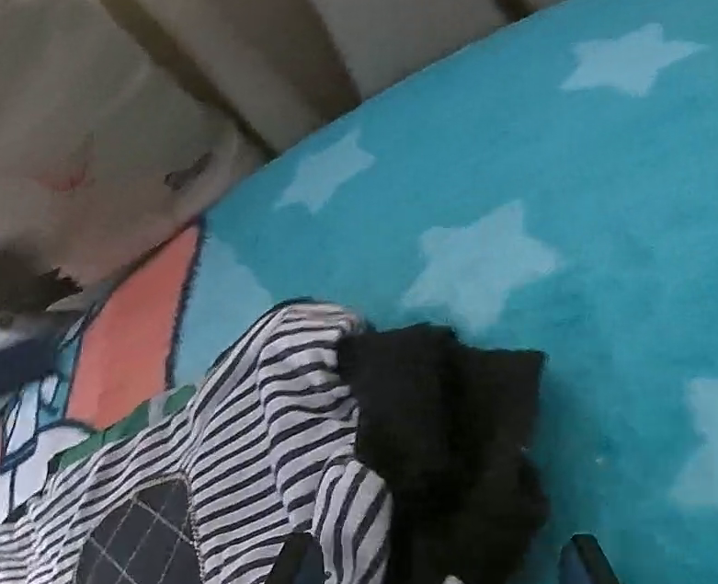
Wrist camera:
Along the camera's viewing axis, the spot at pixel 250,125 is 337 mm out.
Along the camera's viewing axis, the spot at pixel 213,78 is 308 mm out.
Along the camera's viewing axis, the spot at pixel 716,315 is 145 mm out.
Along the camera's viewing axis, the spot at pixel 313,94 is 318 mm out.
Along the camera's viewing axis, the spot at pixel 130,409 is 311 mm out.
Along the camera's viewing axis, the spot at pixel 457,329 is 200 mm out.
